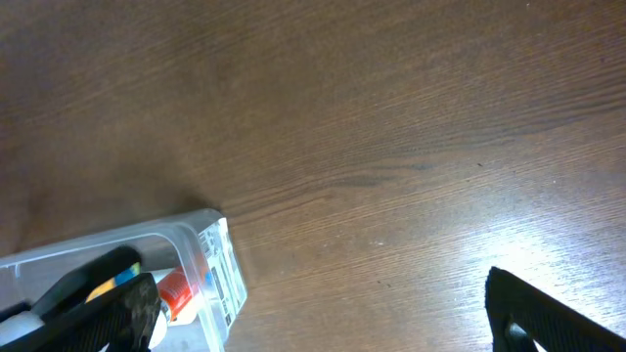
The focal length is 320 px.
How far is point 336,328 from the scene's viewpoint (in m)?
0.338

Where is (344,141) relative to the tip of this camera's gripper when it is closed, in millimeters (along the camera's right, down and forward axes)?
(34, -67, 212)

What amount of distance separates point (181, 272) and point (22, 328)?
10.5 centimetres

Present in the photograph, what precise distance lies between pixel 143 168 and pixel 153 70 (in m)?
0.104

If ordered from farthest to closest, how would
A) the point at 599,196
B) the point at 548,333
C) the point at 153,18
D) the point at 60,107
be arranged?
1. the point at 60,107
2. the point at 153,18
3. the point at 599,196
4. the point at 548,333

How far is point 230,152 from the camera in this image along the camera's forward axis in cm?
32.5

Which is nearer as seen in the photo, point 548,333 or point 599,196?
point 548,333

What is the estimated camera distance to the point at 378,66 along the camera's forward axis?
29.3 centimetres

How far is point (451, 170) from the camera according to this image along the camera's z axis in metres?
0.297

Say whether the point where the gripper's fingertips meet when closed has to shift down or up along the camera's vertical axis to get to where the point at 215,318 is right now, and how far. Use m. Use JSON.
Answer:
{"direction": "down", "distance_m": 0.080}

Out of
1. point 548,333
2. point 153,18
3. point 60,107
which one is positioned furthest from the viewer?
point 60,107

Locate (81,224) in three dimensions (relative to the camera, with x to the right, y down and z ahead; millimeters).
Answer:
(-265, 58, 365)

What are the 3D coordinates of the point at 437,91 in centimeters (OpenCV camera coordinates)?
(11.6, -7.6, 28.8)

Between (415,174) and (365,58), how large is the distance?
0.119 metres

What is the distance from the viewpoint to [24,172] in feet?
1.200

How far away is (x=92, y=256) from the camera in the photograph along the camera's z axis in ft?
1.209

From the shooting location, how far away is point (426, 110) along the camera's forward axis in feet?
0.958

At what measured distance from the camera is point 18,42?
343mm

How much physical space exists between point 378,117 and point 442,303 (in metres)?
0.197

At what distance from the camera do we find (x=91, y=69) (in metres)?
0.335

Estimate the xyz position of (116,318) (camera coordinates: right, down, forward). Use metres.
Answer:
(-0.044, 0.033, 0.072)

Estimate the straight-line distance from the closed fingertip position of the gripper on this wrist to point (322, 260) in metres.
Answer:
0.240

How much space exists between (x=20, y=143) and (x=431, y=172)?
454mm

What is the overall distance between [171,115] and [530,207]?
362 mm

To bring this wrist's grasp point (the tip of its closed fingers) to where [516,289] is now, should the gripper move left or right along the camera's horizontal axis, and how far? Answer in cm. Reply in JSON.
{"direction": "right", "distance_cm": 5.1}

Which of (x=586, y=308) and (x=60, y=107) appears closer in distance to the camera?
(x=586, y=308)

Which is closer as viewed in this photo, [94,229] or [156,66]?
[156,66]
